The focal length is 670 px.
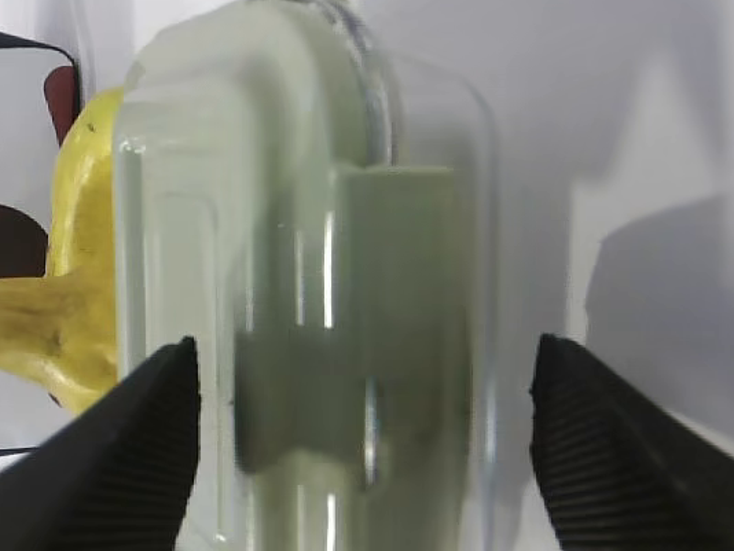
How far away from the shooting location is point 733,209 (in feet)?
0.352

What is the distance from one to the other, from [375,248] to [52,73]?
1.126 feet

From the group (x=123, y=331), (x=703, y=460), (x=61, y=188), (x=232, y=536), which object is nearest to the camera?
(x=703, y=460)

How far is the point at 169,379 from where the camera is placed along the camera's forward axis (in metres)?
0.104

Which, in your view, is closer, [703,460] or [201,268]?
[703,460]

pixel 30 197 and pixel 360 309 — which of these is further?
pixel 30 197

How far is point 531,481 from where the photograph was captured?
147mm

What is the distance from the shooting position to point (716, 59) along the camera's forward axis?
0.106 metres

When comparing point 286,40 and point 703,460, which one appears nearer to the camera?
point 703,460

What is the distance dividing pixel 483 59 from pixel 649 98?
0.041 metres

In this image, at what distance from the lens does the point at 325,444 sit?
0.107 m

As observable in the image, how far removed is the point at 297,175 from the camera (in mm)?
104

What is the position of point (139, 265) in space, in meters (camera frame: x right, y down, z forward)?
(-0.053, -0.002, 0.157)

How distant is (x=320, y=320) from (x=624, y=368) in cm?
6.0

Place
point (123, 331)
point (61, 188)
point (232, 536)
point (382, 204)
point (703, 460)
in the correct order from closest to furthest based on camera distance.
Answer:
point (703, 460)
point (382, 204)
point (232, 536)
point (123, 331)
point (61, 188)

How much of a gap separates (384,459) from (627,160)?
0.068 metres

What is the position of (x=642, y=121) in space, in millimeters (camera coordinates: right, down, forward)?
(48, -27, 117)

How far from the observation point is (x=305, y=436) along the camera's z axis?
10.9 cm

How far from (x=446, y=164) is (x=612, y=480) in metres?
0.083

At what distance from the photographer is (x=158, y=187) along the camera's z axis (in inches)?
5.61

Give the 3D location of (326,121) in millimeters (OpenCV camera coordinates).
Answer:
(-6, -23, 100)

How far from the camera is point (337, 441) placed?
10.6 cm

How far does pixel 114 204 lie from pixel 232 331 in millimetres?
65
